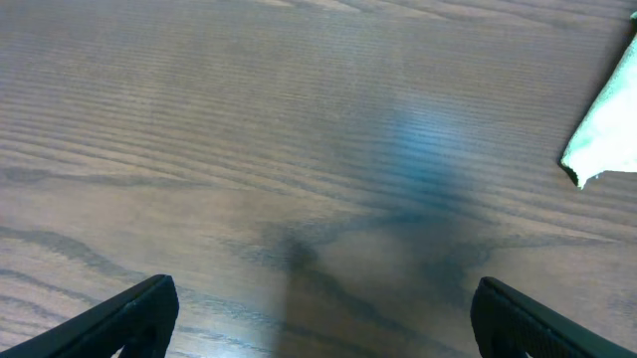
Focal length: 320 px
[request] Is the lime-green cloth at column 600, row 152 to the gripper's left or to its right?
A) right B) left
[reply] A) right
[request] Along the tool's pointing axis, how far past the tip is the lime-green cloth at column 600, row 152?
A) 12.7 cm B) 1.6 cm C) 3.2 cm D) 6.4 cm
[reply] A) 12.7 cm
